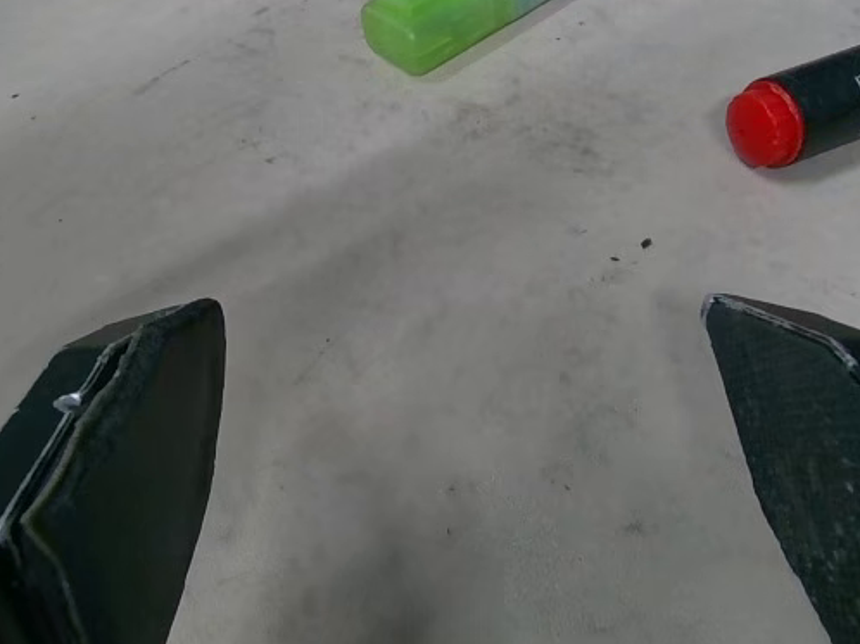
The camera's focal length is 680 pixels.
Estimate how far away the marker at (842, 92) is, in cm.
13.3
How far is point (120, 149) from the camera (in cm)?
17.0
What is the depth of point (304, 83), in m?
0.177
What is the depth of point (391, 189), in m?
0.149
